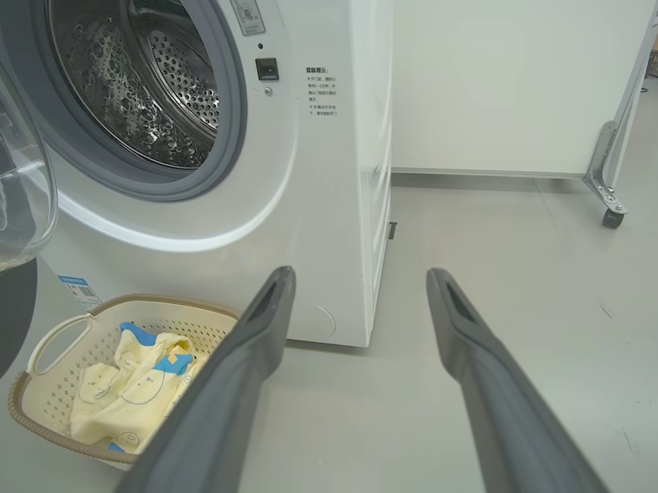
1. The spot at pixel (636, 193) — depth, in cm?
About 91.2 centimeters.
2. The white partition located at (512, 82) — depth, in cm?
About 78.4 centimeters.
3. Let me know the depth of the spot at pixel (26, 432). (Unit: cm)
About 51.6 centimeters.
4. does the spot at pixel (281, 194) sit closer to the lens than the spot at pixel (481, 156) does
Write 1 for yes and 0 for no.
1
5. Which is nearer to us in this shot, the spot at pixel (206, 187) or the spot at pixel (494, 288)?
The spot at pixel (206, 187).
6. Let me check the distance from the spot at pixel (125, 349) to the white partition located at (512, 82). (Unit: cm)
About 94.6 centimeters.
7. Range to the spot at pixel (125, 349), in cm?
About 48.2 centimeters.
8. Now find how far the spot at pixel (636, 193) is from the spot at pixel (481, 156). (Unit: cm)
About 47.3 centimeters.
